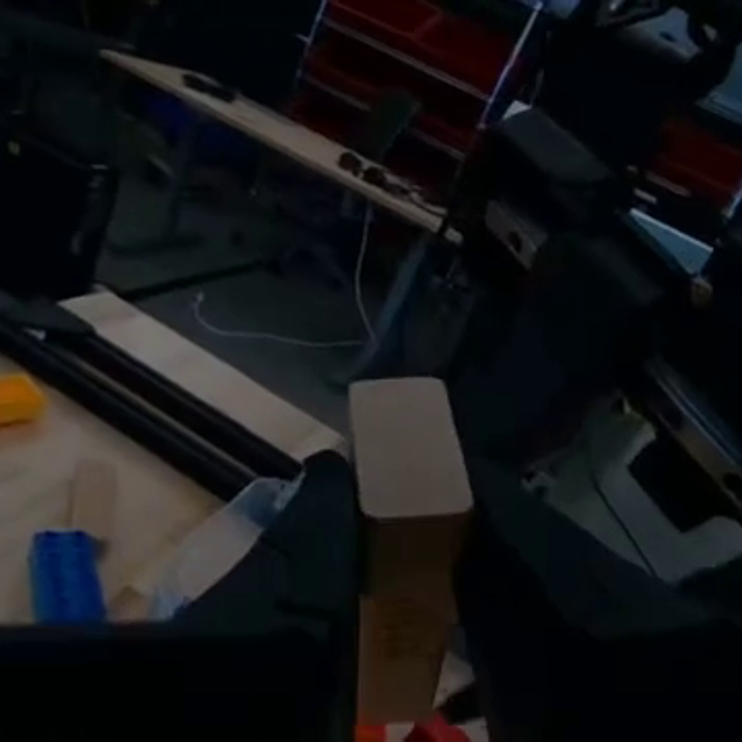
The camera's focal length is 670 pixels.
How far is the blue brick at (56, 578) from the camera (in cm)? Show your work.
Real size ≈ 3.4 cm
Edges: (32, 581), (95, 574)
Size in the image = sqrt((95 - 32)^2 + (581 - 574)^2) = 63 px
Depth = focal length * real size / size in the image = 670 * 3.4 / 63 = 36.2 cm
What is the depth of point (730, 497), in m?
0.16
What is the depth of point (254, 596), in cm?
6.2
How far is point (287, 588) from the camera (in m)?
0.06
